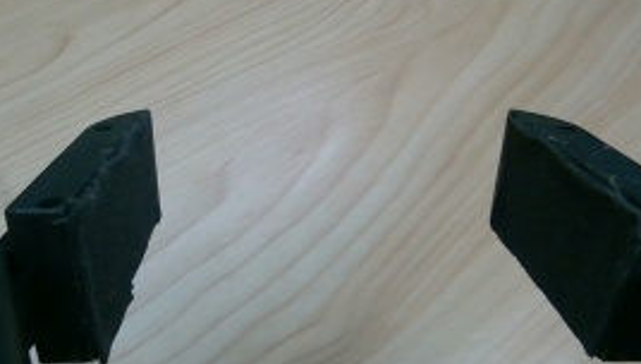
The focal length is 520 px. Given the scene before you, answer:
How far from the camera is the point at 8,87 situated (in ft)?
0.658

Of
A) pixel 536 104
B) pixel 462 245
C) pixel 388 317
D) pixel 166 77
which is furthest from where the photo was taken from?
pixel 536 104

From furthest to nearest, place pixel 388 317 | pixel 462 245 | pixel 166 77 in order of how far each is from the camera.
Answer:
1. pixel 166 77
2. pixel 462 245
3. pixel 388 317

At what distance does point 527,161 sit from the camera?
0.322 ft

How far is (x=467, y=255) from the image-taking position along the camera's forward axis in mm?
192

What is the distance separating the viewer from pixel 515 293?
187 millimetres

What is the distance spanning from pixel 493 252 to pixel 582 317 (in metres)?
0.112

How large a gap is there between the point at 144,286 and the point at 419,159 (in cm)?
11.6

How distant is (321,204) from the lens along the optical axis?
194mm

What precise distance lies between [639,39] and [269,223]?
9.15 inches

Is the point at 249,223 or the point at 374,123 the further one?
the point at 374,123

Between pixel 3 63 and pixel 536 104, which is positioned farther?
pixel 536 104

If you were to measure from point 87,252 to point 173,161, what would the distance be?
0.125m

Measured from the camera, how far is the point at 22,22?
0.723 ft

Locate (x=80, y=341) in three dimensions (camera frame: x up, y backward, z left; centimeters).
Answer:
(-2.3, -7.6, 3.6)

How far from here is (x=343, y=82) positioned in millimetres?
231

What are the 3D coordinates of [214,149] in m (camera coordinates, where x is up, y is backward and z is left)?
(0.013, -0.200, 0.042)

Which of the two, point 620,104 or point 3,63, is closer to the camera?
point 3,63

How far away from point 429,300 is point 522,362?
35 mm

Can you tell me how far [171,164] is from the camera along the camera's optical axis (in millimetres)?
193

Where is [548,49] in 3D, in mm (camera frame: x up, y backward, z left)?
(68, -267, -116)

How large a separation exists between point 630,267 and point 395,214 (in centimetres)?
12.2

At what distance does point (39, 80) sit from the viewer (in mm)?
205
